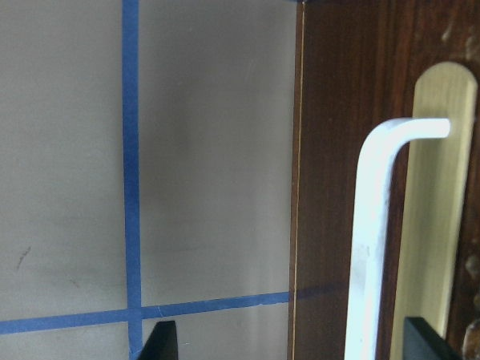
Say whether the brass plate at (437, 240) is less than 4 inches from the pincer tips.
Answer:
yes
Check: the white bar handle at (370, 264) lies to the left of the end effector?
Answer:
no
